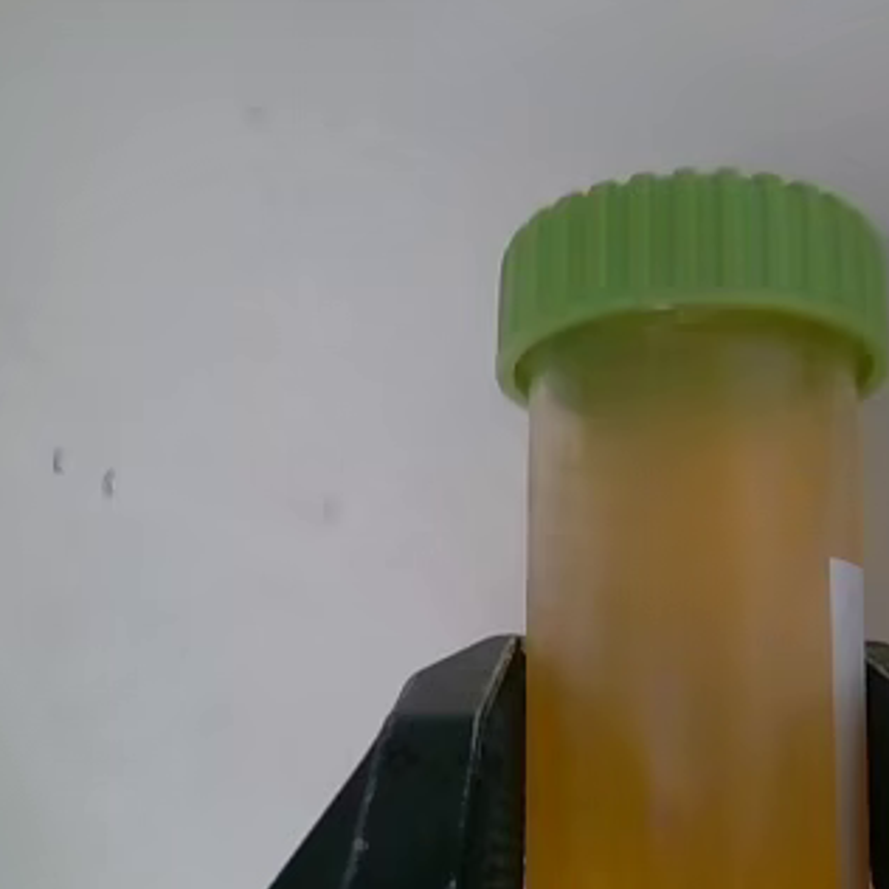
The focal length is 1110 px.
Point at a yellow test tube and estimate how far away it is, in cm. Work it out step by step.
Position in the image: (690, 319)
Opposite edges: (527, 724), (862, 724)
Size in pixels = 862 − 527 = 335 px
Actual size ≈ 2.6 cm
Depth = focal length × actual size / size in pixels = 1110 × 2.6 / 335 = 8.6 cm
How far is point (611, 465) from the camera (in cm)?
8.8
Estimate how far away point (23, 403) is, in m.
0.125
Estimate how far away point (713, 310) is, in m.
0.086
